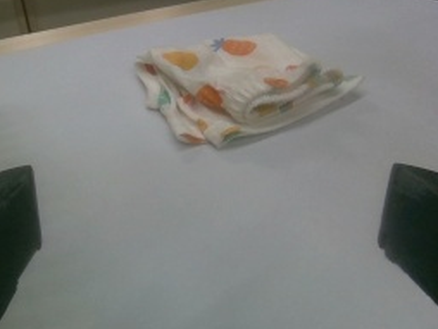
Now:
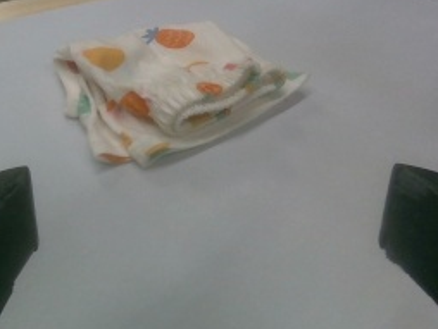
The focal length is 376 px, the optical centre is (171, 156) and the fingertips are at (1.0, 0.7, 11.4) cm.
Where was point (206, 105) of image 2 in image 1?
[273, 96]
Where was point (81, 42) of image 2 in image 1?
[160, 48]
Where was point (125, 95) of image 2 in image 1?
[201, 88]
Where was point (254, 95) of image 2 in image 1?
[314, 91]
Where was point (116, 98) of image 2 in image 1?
[192, 92]
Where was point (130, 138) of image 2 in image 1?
[205, 124]
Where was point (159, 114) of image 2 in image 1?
[231, 103]
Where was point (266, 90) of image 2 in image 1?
[325, 87]
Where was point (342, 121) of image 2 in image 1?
[396, 117]
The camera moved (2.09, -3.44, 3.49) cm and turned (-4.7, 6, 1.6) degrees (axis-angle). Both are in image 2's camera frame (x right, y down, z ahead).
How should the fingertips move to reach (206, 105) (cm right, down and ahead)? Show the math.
Match in image 1: (273, 96)
Lens distortion: small
Without the rotation = (273, 96) rotated by (4.7, -6, -1.6) degrees = (231, 63)
Parallax in y = 63 − 105 = -42 px
Pixels from centre = 63 − 156 = -93 px
Depth = (focal length × move down − pixels from centre × move ahead) / parallax = (376 × (-3.44) − (-93) × 3.49) / (-42) = (-1293.44 − (-324.57)) / (-42) = -968.87 / (-42) = 23.1 cm
Right of the camera = (x − centre x) × depth / focal length = (206 − 171) × 23.1 / 376 = 2.2 cm
Down from the camera = (y − centre y) × depth / focal length = (105 − 156) × 23.1 / 376 = -3.1 cm
Offset = (right, down, depth) − fingertips = (2.2, -3.1, 23.1) − (1.0, 0.7, 11.4) = (1.2, -3.8, 11.7) cm
If I closed now, would that point be between the fingertips? no
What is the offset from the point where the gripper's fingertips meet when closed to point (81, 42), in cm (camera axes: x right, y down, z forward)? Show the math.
Match in image 1: (160, 48)
Lens distortion: small
Without the rotation = (160, 48) rotated by (4.7, -6, -1.6) degrees = (116, 13)
Parallax in x = 116 − 81 = 35 px
Pixels from centre = 116 − 171 = -55 px
Depth = (focal length × move right − pixels from centre × move ahead) / parallax = (376 × 2.09 − (-55) × 3.49) / 35 = (785.84 − (-191.95)) / 35 = 977.79 / 35 = 27.9 cm
Right of the camera = (x − centre x) × depth / focal length = (81 − 171) × 27.9 / 376 = -6.7 cm
Down from the camera = (y − centre y) × depth / focal length = (42 − 156) × 27.9 / 376 = -8.5 cm
Offset = (right, down, depth) − fingertips = (-6.7, -8.5, 27.9) − (1.0, 0.7, 11.4) = (-7.7, -9.2, 16.5) cm
If I closed now, would that point be between the fingertips? no
